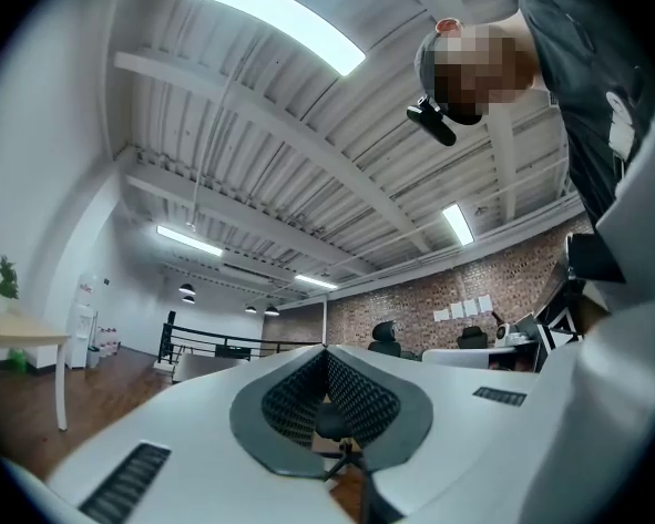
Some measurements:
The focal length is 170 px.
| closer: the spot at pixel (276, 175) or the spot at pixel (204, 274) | the spot at pixel (276, 175) |
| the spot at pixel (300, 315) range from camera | 6.90 meters |
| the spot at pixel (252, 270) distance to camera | 4.39 meters |
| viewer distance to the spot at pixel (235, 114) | 1.28 meters |
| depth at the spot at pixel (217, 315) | 5.98 meters |
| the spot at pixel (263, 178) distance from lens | 2.12 meters |
